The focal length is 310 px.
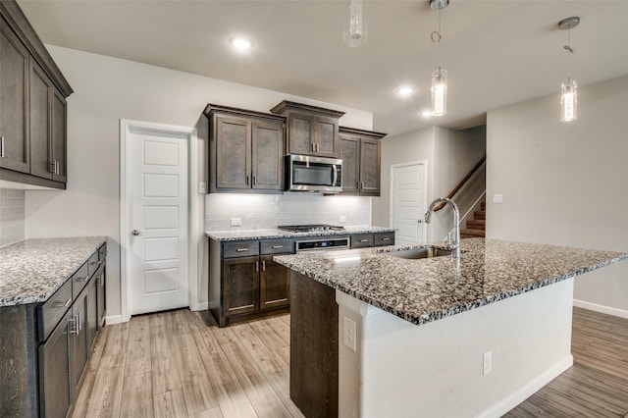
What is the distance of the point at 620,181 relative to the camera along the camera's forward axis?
11.2 ft

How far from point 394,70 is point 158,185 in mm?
2882

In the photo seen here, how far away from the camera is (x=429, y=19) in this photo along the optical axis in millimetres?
2383

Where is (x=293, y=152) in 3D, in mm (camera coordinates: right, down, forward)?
(-238, -667, 3633)

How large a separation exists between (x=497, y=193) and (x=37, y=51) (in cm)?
534

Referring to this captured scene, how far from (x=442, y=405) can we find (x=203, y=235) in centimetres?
285

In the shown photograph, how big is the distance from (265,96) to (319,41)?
1.35 meters

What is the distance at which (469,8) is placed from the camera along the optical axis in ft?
7.35

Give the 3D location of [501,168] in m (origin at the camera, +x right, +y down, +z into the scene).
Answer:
(2.79, -0.60, 4.56)

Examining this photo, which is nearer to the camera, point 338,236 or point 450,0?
point 450,0

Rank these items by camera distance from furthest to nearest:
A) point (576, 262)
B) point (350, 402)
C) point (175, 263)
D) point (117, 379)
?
point (175, 263)
point (117, 379)
point (576, 262)
point (350, 402)

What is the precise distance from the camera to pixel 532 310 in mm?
1938

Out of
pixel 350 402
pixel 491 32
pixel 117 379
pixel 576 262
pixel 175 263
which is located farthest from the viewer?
pixel 175 263

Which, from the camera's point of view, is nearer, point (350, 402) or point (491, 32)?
point (350, 402)

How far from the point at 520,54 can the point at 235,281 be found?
11.6 feet

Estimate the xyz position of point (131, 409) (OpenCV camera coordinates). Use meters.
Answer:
(-1.09, 1.21, 1.84)

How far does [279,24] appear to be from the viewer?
2.49m

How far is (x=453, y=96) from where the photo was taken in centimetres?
412

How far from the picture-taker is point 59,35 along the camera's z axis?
2.69 m

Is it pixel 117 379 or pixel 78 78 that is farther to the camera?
pixel 78 78

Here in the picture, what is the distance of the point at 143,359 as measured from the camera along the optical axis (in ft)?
7.95

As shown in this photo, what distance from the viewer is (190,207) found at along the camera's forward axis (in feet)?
11.4

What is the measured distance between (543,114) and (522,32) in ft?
6.58
